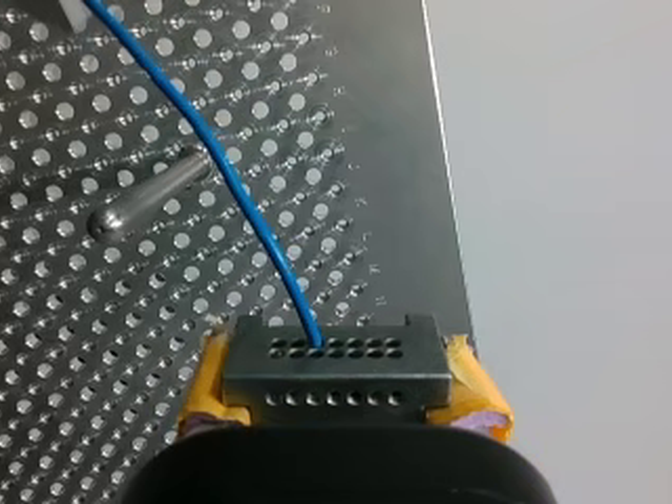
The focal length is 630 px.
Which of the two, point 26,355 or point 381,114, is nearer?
point 381,114

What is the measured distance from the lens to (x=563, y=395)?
394 millimetres

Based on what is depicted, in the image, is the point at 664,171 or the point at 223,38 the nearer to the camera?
the point at 223,38

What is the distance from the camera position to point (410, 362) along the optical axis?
0.406ft

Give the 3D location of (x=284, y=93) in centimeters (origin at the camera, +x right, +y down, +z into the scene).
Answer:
(-2.7, -8.3, 33.4)

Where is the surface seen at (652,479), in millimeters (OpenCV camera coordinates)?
(206, 149, 414)

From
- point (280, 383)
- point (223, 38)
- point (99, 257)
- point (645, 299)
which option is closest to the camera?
point (280, 383)

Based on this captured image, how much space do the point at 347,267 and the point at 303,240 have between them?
0.030m

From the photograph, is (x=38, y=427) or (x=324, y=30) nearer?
(x=324, y=30)

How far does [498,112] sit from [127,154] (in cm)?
20.1

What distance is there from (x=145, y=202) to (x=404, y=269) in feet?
0.581

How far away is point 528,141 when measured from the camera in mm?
349

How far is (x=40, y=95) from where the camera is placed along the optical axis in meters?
0.332

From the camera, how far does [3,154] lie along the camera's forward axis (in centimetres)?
33.7

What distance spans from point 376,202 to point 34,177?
187 millimetres

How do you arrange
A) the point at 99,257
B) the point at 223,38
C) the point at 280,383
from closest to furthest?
the point at 280,383 → the point at 223,38 → the point at 99,257

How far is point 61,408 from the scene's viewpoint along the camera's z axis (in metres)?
0.378

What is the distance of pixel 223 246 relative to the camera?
355 mm

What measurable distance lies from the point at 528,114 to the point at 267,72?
141 mm

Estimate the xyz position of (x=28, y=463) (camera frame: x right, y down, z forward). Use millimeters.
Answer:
(-191, 131, 387)

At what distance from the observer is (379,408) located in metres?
0.122

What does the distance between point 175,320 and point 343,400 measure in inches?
10.31

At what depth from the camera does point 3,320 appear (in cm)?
36.2
